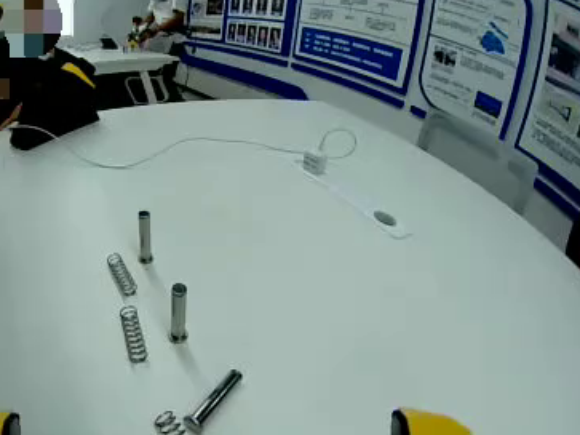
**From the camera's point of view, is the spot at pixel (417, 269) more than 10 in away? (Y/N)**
Y

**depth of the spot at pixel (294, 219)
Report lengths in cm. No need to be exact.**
47

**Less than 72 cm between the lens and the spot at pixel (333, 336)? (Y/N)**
Y

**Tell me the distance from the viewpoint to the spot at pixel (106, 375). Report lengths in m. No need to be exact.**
0.21

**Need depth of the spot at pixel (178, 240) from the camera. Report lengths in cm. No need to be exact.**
37

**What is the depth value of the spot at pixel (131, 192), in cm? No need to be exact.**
44

